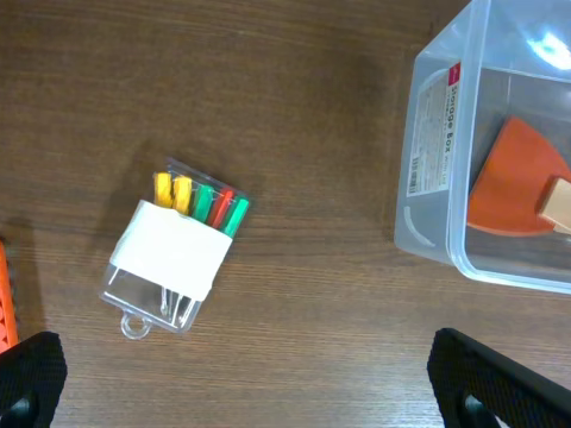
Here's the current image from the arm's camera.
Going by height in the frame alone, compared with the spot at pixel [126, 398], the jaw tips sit higher.
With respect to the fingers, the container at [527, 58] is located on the right.
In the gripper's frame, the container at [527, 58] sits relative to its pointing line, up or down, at 50 mm up.
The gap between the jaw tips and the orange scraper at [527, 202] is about 315 mm.
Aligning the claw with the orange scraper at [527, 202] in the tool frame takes 225 mm right and 55 mm down.
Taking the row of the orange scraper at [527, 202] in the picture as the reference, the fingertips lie below it.
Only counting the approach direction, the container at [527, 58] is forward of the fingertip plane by 254 mm.
